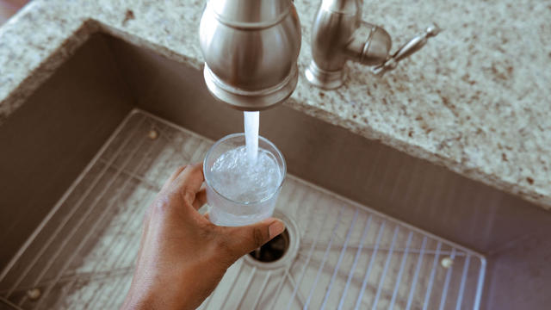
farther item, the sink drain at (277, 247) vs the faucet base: The sink drain.
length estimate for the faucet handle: 0.089 m.
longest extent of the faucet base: 0.051 m.
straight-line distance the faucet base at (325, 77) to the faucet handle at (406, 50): 0.113 m.
